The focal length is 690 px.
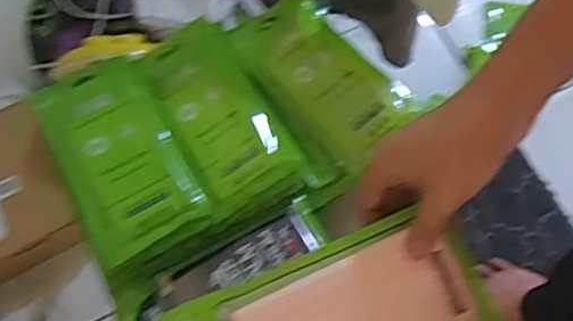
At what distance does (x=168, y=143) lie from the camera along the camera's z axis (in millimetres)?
698

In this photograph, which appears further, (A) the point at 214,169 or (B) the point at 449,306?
(A) the point at 214,169

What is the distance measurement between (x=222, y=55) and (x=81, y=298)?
62.2 cm

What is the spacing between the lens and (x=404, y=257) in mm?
471

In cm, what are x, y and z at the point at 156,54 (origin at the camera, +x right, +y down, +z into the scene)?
(-14.2, -11.6, 75.3)

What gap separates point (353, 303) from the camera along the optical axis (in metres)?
0.47

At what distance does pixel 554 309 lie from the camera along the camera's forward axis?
1.14 m

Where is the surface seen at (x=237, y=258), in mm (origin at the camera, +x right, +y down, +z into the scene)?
(-48, 97, 681)

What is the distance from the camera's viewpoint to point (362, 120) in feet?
2.38

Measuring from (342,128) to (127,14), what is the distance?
788mm

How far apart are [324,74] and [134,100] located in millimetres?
203

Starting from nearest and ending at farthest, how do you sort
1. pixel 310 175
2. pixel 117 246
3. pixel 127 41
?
1. pixel 117 246
2. pixel 310 175
3. pixel 127 41

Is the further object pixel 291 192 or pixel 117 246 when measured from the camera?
pixel 291 192

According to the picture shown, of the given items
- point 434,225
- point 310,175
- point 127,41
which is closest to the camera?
point 434,225

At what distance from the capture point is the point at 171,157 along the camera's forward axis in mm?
692

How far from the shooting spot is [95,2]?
1.36m

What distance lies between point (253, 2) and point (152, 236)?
2.694ft

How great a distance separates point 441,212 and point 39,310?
89.8cm

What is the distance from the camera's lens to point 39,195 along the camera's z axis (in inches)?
46.25

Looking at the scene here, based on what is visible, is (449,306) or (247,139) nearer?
(449,306)

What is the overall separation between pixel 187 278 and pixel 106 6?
83.9 centimetres

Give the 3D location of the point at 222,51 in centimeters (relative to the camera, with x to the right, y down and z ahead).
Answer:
(-6.9, -11.8, 75.0)

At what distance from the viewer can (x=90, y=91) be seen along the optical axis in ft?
2.34
